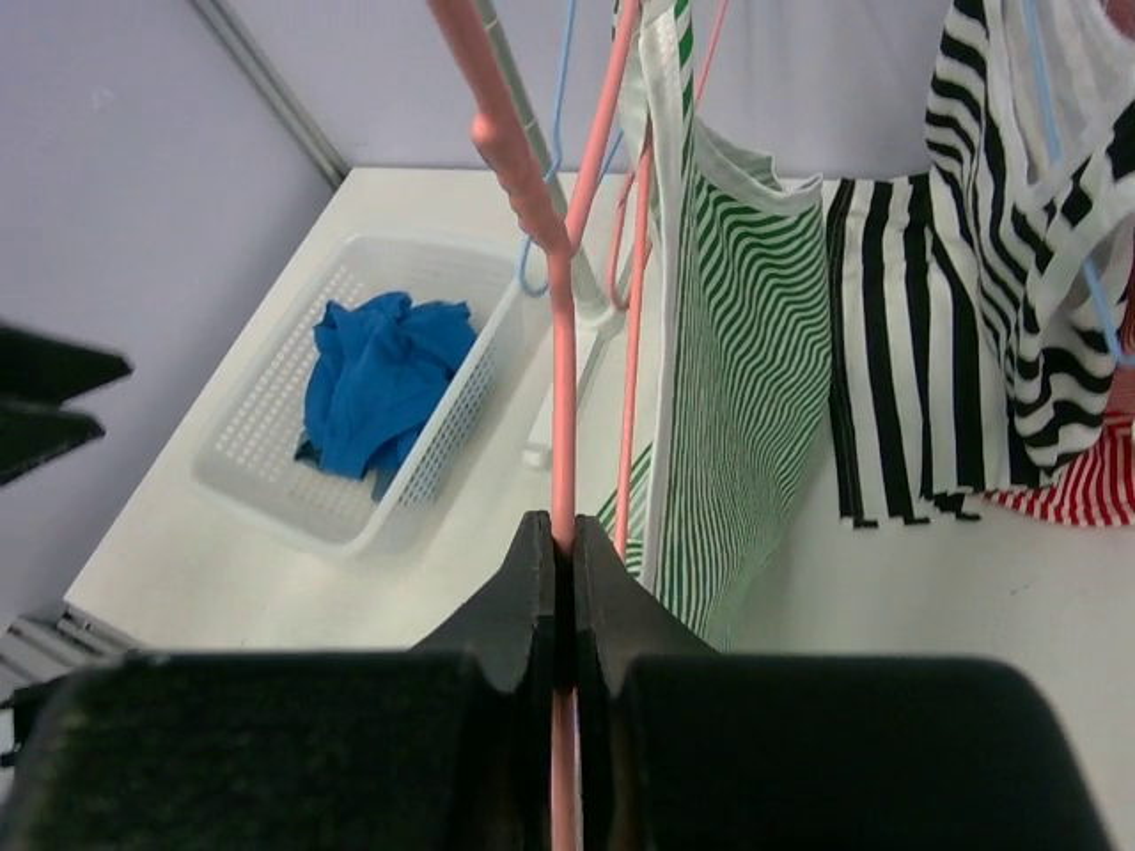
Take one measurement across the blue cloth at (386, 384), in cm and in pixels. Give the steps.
Physical span: about 18.2 cm
Edges: (375, 468), (400, 293)
Apparent span = sqrt((400 - 375)^2 + (468 - 293)^2) = 177 px
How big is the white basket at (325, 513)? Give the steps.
Physical span: about 34.2 cm
Edges: (279, 535), (453, 242)
Apparent span = sqrt((453 - 279)^2 + (535 - 242)^2) = 341 px
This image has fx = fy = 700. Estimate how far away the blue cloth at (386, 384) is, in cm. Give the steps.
Distance = focal length * physical span / apparent span = 700 * 18.2 / 177 = 72.0 cm
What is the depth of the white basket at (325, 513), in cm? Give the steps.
Distance = focal length * physical span / apparent span = 700 * 34.2 / 341 = 70.2 cm
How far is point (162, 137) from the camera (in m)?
0.838
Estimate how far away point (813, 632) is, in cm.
53.2
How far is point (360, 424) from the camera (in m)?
0.659
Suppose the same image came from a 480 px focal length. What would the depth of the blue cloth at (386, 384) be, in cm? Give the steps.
Distance = focal length * physical span / apparent span = 480 * 18.2 / 177 = 49.4 cm
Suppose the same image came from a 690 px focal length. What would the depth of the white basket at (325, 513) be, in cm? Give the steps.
Distance = focal length * physical span / apparent span = 690 * 34.2 / 341 = 69.2 cm
